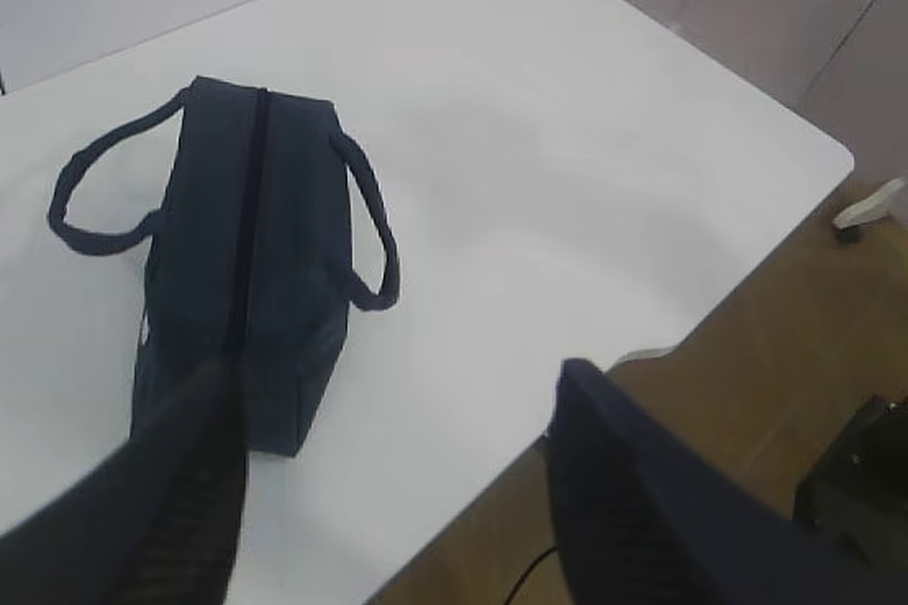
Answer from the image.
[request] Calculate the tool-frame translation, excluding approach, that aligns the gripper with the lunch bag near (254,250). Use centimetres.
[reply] 8 cm to the left and 13 cm down.
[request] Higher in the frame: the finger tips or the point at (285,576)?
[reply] The finger tips.
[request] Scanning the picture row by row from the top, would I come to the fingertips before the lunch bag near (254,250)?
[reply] No.
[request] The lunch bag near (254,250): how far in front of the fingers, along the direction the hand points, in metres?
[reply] 0.35 m.
